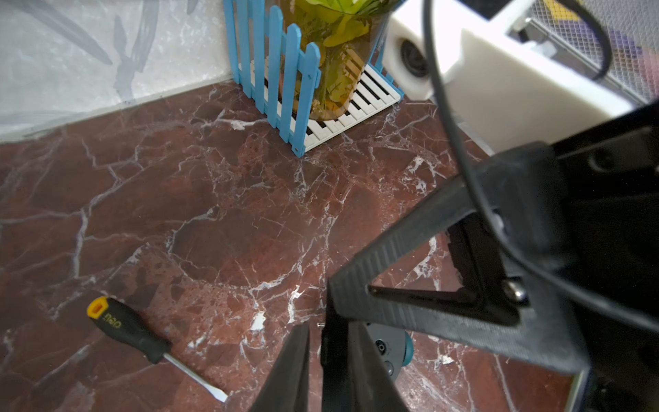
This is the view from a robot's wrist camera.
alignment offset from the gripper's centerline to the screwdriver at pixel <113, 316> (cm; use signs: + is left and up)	21, -11
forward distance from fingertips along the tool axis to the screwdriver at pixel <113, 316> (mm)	93
